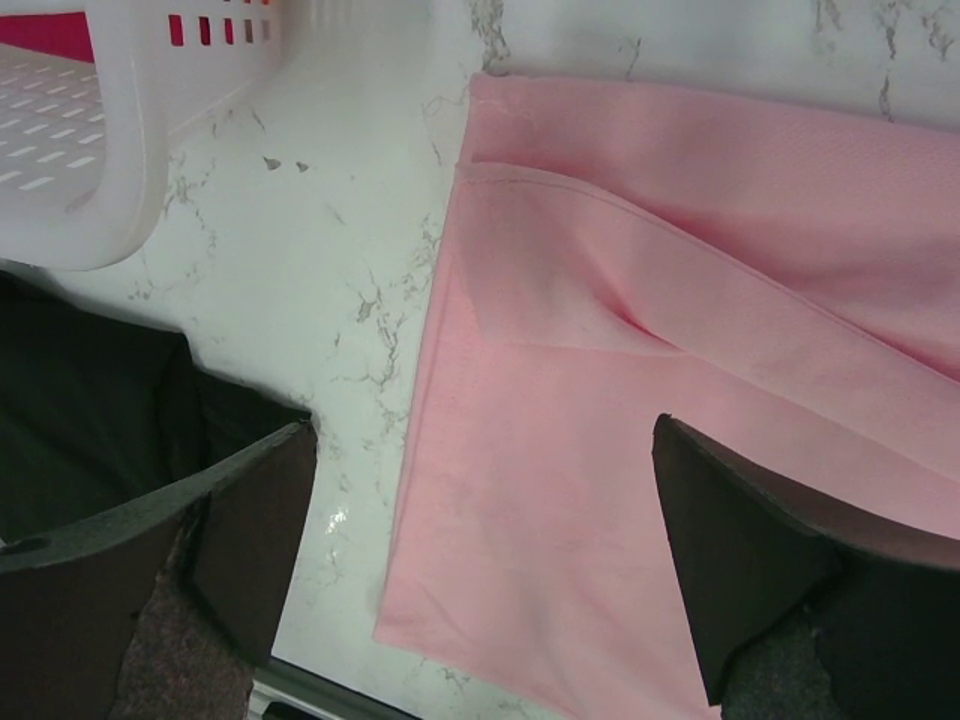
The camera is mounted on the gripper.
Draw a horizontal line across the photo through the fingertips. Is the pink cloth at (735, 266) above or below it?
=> above
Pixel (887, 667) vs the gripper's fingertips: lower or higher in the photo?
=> lower
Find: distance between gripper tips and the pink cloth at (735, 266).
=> about 10.6 cm
